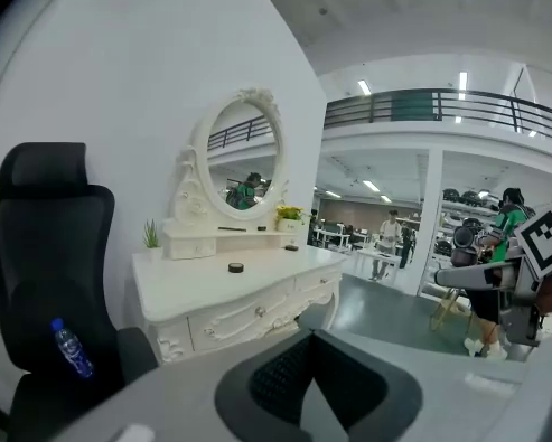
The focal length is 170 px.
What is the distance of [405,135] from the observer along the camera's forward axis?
7.279 feet

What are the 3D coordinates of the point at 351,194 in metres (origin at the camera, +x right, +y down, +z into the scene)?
(2.144, -0.831, 4.604)

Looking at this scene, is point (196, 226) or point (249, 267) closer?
point (249, 267)

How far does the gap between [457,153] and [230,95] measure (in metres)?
3.09

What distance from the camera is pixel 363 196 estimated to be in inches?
175.17

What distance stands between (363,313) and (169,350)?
6.277 feet

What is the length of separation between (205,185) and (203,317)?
0.54 metres

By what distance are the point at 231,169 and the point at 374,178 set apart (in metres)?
4.39

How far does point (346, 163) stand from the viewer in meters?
4.05

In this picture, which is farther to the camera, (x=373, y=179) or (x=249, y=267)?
(x=373, y=179)

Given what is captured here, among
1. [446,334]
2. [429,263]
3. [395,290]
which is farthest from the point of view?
[395,290]

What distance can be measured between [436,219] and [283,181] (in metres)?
2.43

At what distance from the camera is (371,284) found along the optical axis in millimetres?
2471

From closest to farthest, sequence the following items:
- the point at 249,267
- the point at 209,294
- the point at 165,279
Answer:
the point at 209,294, the point at 165,279, the point at 249,267

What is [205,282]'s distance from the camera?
426 mm

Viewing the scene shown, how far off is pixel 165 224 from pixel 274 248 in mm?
533

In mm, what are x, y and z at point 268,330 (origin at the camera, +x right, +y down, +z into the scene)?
(-39, 372, 510)

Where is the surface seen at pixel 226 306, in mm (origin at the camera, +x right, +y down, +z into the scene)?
(-124, 198, 373)

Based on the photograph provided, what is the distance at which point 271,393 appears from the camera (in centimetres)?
5.6

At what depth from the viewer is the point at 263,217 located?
0.99 meters

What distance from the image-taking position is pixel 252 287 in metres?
0.44

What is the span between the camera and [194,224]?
71.2 centimetres

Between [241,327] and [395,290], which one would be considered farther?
[395,290]
